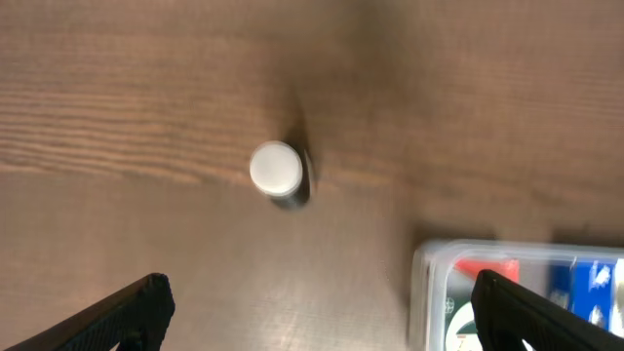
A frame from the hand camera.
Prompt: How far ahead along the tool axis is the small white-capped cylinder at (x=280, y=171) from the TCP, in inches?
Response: 4 in

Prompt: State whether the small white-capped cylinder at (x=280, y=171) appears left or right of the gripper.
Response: left

